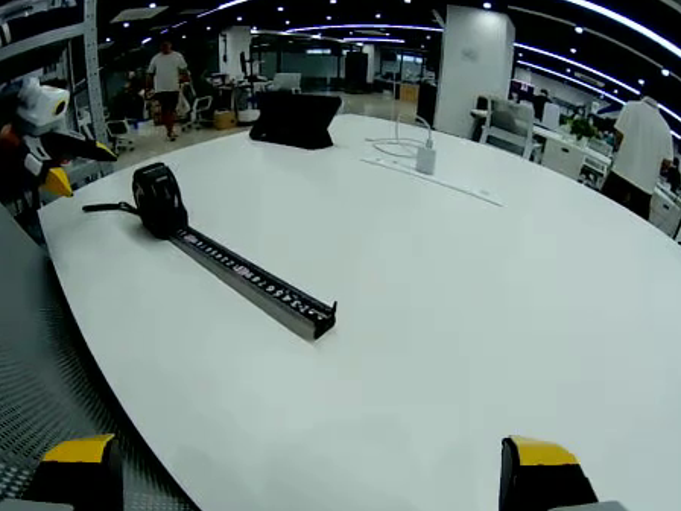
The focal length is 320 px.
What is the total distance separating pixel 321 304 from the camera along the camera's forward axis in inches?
9.89

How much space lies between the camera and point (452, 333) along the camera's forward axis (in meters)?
0.261

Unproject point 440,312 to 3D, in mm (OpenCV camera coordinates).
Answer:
(92, 50, 283)

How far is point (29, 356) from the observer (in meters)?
0.151

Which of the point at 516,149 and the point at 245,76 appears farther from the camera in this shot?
the point at 245,76

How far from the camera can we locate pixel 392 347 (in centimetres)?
24.4

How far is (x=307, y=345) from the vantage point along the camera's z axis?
0.783 ft

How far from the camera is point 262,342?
0.775ft

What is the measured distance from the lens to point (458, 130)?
4968mm

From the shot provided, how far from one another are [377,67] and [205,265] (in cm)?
679.6

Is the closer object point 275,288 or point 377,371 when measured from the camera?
point 377,371

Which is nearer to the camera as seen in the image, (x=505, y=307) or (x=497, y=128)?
(x=505, y=307)

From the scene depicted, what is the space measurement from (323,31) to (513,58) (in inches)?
147.35

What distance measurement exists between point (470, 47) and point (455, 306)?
579.3 centimetres

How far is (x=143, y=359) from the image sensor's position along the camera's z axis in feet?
0.677

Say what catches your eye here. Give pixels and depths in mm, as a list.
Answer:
- black tape measure case (157, 196): 329 mm

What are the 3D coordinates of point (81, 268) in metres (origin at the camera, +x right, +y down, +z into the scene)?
(-0.309, 0.007, 0.297)

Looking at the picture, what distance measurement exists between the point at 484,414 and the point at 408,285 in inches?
5.84
